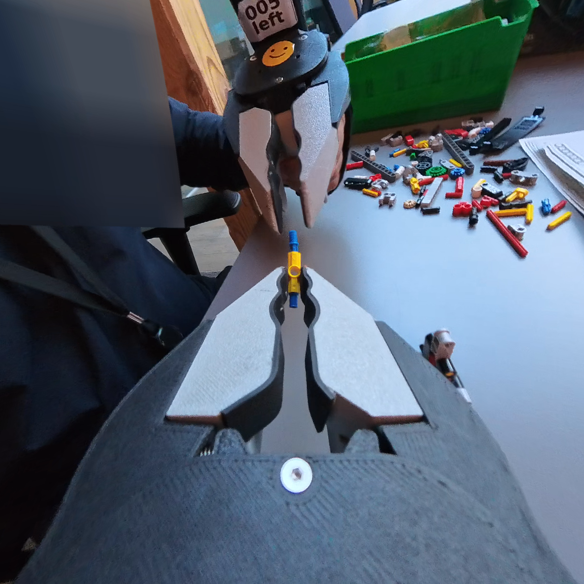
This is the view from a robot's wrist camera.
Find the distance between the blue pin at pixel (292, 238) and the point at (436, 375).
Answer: approx. 10.6 cm
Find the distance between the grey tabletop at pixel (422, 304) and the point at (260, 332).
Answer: approx. 15.6 cm
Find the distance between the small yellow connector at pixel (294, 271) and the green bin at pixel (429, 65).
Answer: approx. 41.7 cm
